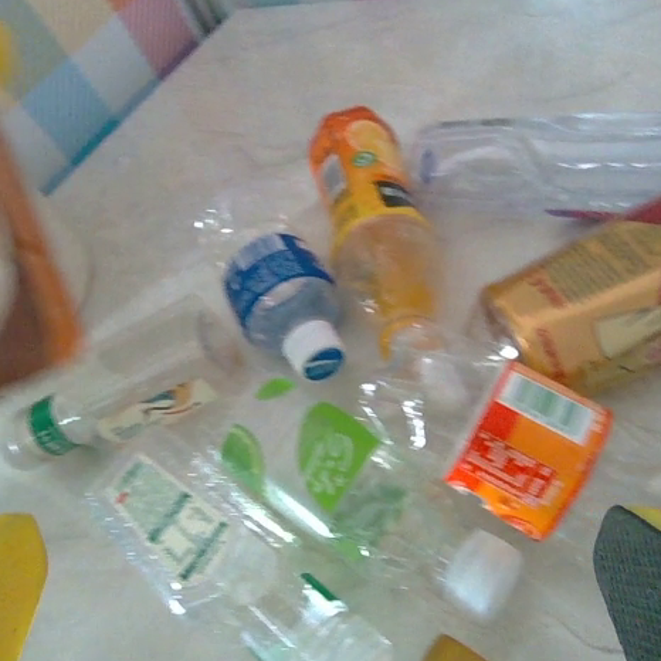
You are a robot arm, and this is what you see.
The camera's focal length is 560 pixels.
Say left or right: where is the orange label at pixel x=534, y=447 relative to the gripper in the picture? right
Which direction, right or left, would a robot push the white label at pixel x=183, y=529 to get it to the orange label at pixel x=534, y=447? right
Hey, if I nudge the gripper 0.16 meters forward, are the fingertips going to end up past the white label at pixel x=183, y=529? yep
